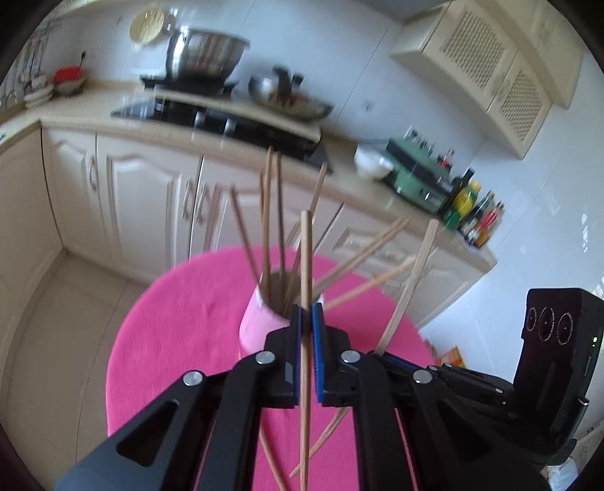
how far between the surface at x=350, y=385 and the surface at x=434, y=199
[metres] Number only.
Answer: 0.855
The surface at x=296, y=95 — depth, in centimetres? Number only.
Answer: 56.3
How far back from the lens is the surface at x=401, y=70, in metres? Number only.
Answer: 0.764
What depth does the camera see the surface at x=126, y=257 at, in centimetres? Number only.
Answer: 78.4
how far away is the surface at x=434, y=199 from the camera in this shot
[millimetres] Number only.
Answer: 743
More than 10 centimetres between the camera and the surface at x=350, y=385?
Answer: no
